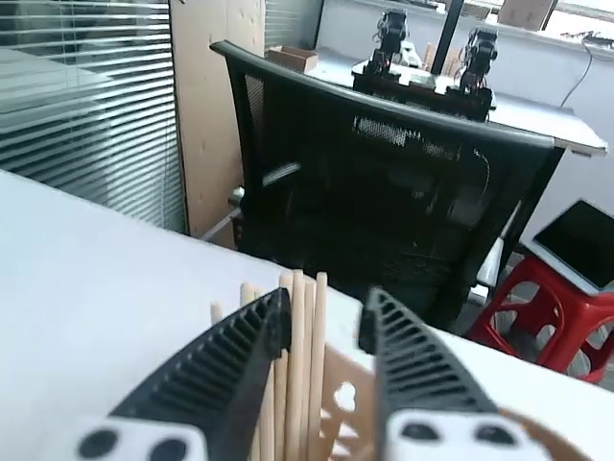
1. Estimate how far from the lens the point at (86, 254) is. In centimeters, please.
Looks like 43.6 centimeters.
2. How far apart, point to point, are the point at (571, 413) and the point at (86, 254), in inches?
Around 19.0 inches, point to point.
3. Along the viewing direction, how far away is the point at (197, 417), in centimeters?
Its depth is about 8.4 centimeters.
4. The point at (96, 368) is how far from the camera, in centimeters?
The depth is 33.3 centimeters.
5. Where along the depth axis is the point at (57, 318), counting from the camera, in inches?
The depth is 14.4 inches.
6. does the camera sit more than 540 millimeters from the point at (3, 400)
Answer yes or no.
No
